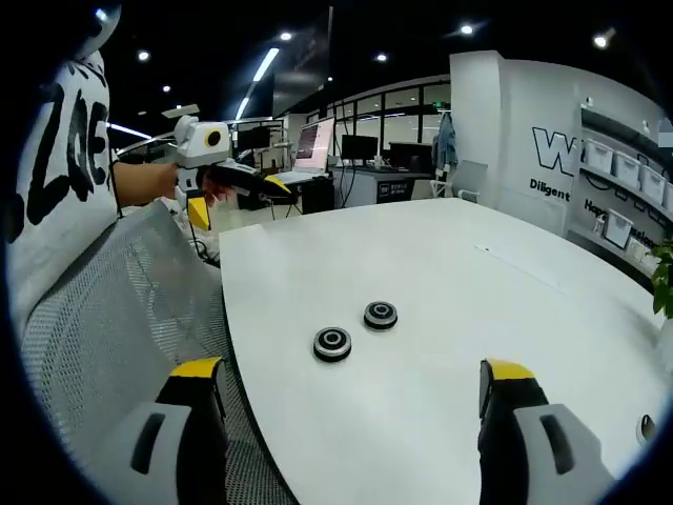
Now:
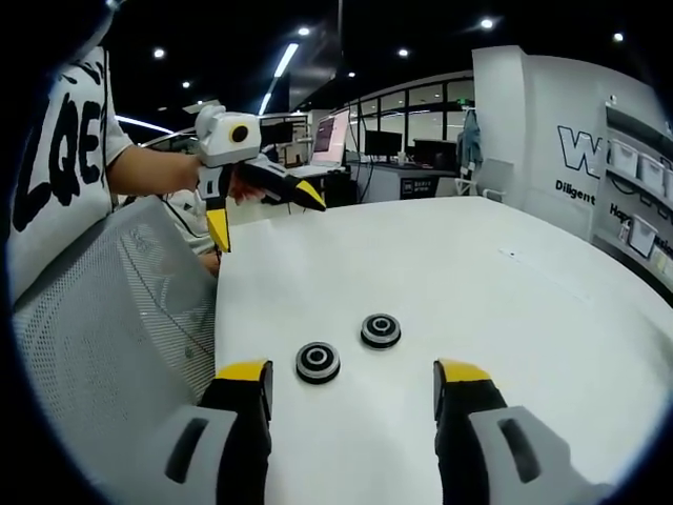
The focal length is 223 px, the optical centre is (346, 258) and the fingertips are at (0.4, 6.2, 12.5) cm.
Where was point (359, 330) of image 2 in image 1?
[362, 315]
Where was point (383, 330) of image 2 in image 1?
[383, 314]
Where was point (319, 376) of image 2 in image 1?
[335, 354]
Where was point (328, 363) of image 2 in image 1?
[342, 343]
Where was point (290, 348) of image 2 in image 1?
[306, 334]
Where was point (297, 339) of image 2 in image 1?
[308, 326]
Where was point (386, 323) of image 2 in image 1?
[385, 308]
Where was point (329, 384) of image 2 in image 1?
[343, 361]
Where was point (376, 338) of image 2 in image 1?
[378, 320]
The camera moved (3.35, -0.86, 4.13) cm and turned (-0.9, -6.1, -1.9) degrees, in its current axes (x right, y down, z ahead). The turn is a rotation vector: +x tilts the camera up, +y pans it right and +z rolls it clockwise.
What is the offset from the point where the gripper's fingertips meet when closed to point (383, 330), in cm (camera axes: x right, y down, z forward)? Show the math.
Match in image 1: (383, 314)
Lens distortion: small
Without the rotation = (383, 314) rotated by (0.9, 6.1, 1.9) degrees = (406, 313)
Parallax in x = 406 − 383 = 23 px
Pixels from centre = 406 − 346 = 60 px
Depth = (focal length × move right − pixels from centre × move ahead) / parallax = (223 × 3.35 − 60 × 4.13) / 23 = (747.05 − 247.8) / 23 = 499.25 / 23 = 21.7 cm
Right of the camera ≈ 3.8 cm
Down from the camera ≈ 7.4 cm
Offset = (right, down, depth) − fingertips = (3.8, 7.4, 21.7) − (0.4, 6.2, 12.5) = (3.4, 1.2, 9.2) cm
Would the fingertips close on that exact spot? no
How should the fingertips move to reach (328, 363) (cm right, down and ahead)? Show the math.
Match in image 1: (342, 343)
Lens distortion: small
Without the rotation = (342, 343) rotated by (0.9, 6.1, 1.9) degrees = (363, 339)
Parallax in x = 363 − 328 = 35 px
Pixels from centre = 363 − 346 = 17 px
Depth = (focal length × move right − pixels from centre × move ahead) / parallax = (223 × 3.35 − 17 × 4.13) / 35 = (747.05 − 70.21) / 35 = 676.84 / 35 = 19.3 cm
Right of the camera ≈ -1.7 cm
Down from the camera ≈ 9.9 cm
Offset = (right, down, depth) − fingertips = (-1.7, 9.9, 19.3) − (0.4, 6.2, 12.5) = (-2.1, 3.7, 6.8) cm
Would the fingertips close on that exact spot? no
